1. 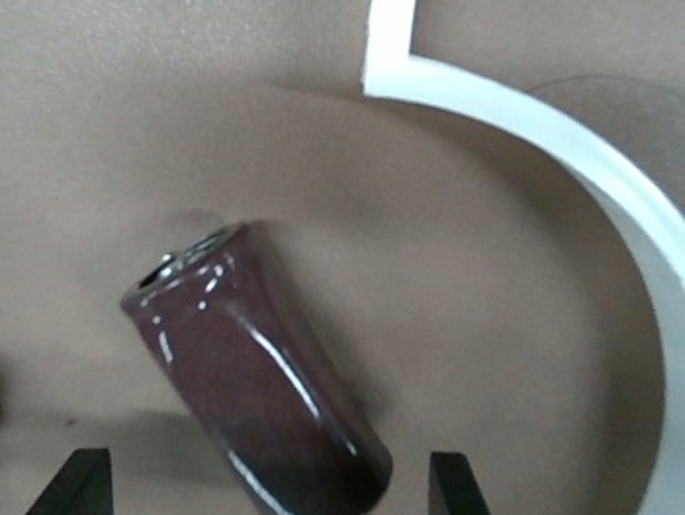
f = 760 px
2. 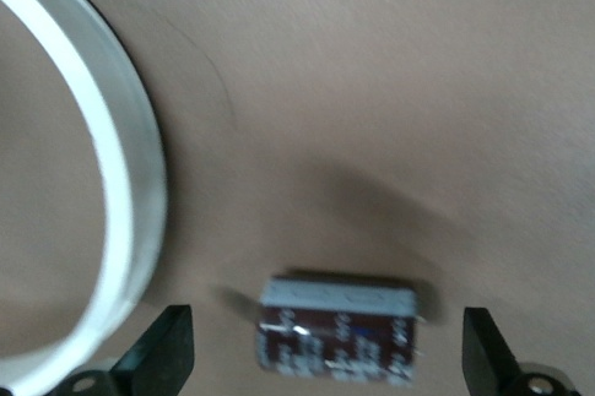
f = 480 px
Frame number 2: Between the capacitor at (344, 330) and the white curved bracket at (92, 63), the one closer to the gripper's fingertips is the capacitor.
